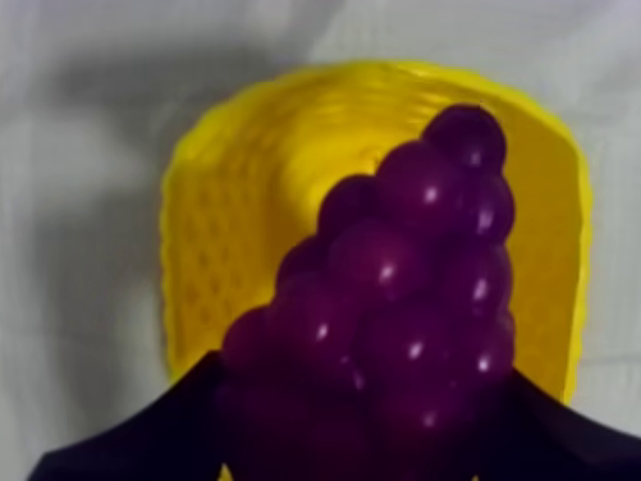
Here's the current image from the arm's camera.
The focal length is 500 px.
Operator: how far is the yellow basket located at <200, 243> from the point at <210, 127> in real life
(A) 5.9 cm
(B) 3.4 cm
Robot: (A) 5.9 cm
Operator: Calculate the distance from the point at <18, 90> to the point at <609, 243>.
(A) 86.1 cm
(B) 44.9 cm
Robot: (B) 44.9 cm
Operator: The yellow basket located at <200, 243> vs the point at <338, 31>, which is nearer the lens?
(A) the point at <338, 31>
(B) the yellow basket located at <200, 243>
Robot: (B) the yellow basket located at <200, 243>
